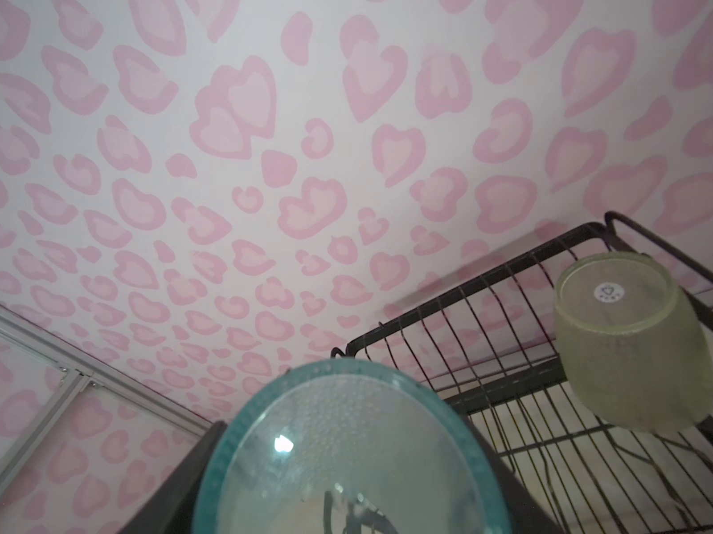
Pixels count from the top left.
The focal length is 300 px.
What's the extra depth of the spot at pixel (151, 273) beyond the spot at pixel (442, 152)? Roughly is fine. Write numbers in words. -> Twelve centimetres
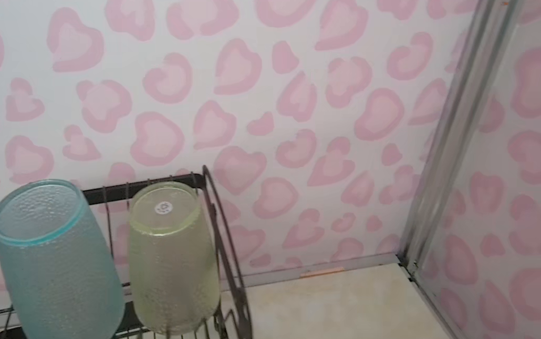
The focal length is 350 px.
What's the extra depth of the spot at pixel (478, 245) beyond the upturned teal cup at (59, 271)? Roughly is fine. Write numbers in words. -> Thirty-four centimetres
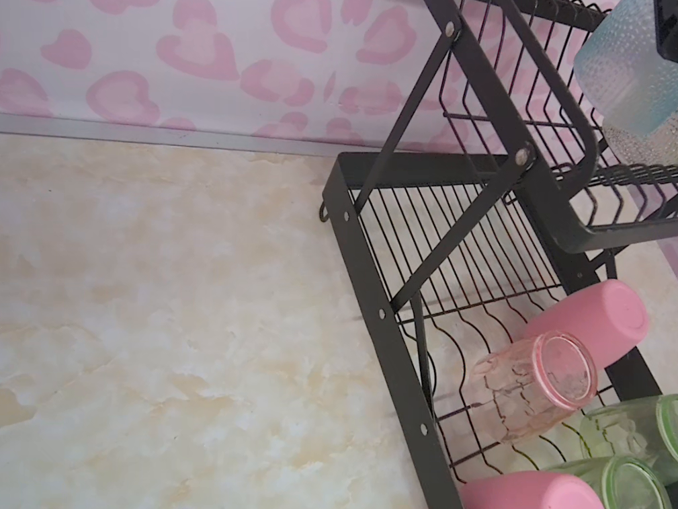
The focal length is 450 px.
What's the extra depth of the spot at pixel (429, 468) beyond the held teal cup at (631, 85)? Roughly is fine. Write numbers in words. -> Six centimetres
